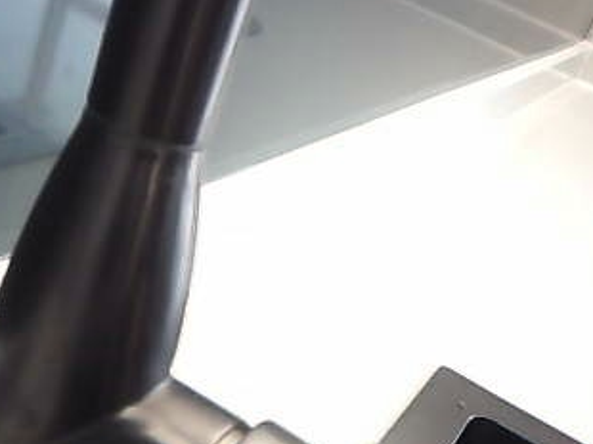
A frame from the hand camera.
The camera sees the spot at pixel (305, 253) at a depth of 479 millimetres.
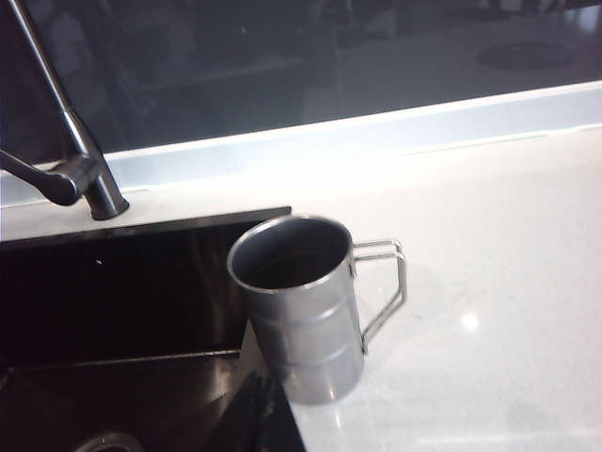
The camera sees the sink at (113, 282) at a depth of 531 millimetres.
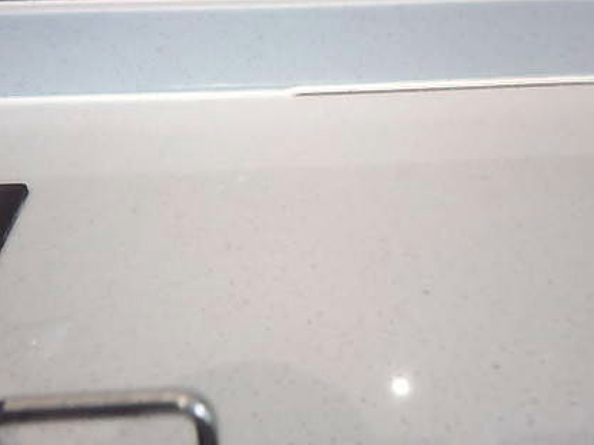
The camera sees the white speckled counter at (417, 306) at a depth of 242 millimetres.
